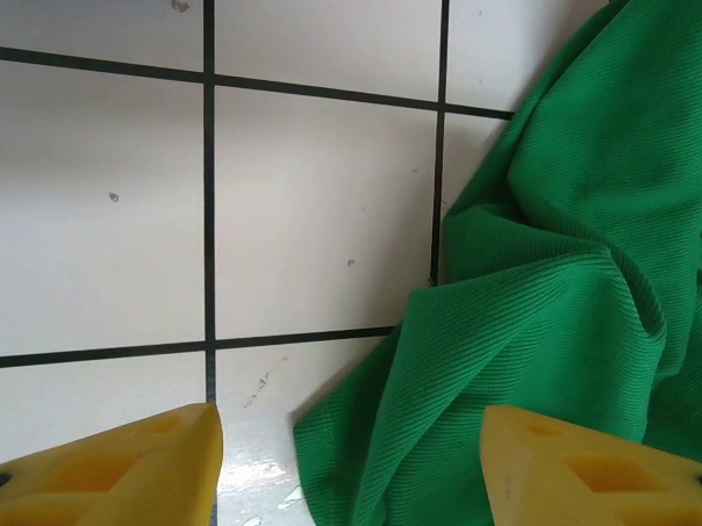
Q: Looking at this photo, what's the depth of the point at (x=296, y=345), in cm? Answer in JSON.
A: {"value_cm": 19.1}
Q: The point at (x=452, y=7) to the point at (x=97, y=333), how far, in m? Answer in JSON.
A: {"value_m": 0.197}
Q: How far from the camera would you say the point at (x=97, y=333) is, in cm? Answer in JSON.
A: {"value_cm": 16.2}
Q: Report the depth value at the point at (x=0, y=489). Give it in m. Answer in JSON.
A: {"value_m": 0.060}
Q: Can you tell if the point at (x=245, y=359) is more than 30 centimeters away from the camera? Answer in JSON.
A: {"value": false}
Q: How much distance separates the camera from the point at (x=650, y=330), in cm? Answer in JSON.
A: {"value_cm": 14.7}
